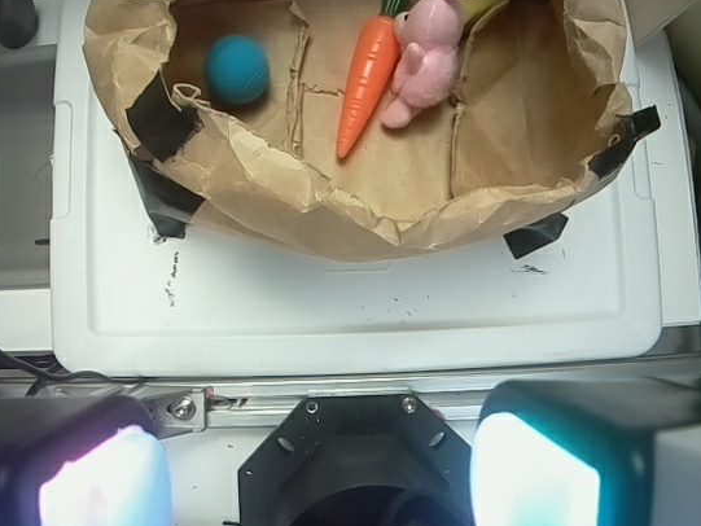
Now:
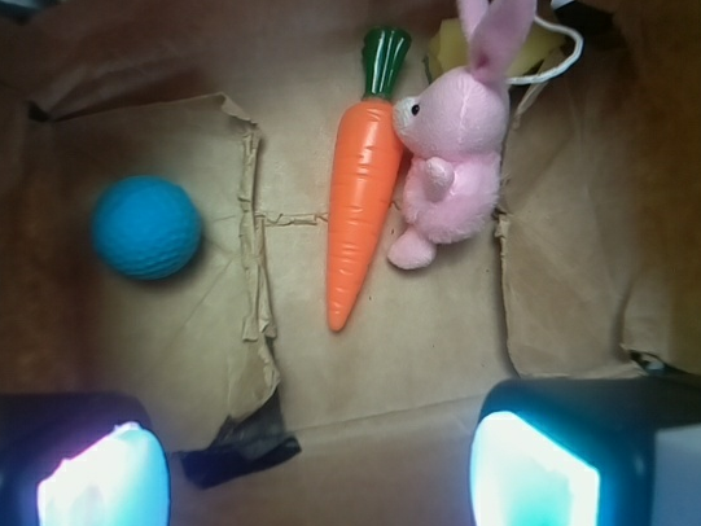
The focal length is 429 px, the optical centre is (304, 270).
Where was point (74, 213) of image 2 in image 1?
[182, 66]
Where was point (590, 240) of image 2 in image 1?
[520, 131]
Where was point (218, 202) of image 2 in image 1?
[277, 72]
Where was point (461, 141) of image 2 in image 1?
[429, 33]
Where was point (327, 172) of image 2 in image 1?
[349, 63]
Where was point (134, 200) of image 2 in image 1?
[230, 48]
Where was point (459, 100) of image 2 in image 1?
[429, 7]
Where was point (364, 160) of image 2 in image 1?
[374, 49]
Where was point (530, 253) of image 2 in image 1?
[477, 132]
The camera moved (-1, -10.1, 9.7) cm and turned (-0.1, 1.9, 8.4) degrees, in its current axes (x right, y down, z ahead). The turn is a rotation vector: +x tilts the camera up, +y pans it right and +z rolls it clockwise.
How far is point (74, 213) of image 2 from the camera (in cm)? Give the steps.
In image 1: (182, 66)
Lens distortion: small
With the camera's turn undone = (182, 66) rotated by (0.1, -1.9, -8.4) degrees = (137, 84)
Disparity in y = 84 − 213 = -129 px
Pixels from centre = 84 − 270 = -186 px
Depth = (focal length × move down − pixels from centre × move ahead) ÷ disparity = (429 × (-10.1) − (-186) × 9.7) ÷ (-129) = (-4332.9 − (-1804.2)) ÷ (-129) = -2528.7 ÷ (-129) = 19.6 cm
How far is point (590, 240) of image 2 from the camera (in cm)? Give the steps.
In image 1: (520, 131)
Lens distortion: too large to triangulate
Estimated depth ≈ 19.1 cm
